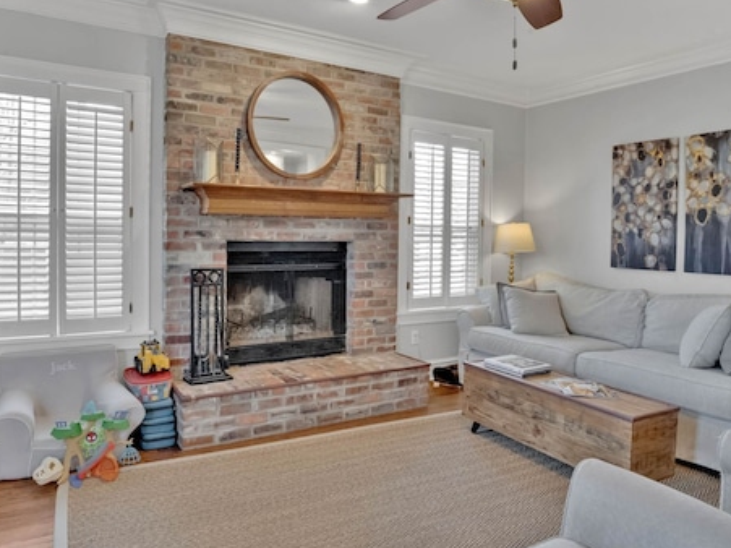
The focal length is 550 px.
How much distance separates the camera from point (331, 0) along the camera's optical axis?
3347 mm

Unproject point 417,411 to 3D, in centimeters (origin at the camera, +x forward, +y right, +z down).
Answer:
(415, 37, 100)

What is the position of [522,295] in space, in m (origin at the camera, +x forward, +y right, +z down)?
(4.56, 1.25, 0.17)

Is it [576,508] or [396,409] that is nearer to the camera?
[576,508]

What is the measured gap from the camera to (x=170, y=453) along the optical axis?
328 centimetres

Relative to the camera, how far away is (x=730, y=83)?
13.6 feet

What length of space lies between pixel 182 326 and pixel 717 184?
157 inches

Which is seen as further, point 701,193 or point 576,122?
point 576,122

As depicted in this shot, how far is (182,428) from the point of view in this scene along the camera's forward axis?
3.32 metres

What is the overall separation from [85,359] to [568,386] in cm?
287

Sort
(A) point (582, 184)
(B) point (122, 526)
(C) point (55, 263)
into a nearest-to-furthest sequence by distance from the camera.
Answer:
1. (B) point (122, 526)
2. (C) point (55, 263)
3. (A) point (582, 184)

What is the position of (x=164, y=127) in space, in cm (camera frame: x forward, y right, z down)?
(359, -135, -99)

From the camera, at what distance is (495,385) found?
11.7 ft

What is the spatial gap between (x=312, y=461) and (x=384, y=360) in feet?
4.23

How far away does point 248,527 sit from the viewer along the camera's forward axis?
2486mm

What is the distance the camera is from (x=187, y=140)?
3636 mm

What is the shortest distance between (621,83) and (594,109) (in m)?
0.32

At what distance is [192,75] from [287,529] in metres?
2.84

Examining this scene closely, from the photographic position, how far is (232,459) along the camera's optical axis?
3.17 metres

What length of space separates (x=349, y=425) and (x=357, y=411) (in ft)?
0.52

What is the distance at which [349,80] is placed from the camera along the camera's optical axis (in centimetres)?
430

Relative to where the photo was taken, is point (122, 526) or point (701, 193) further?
point (701, 193)

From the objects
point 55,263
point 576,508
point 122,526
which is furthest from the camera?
point 55,263
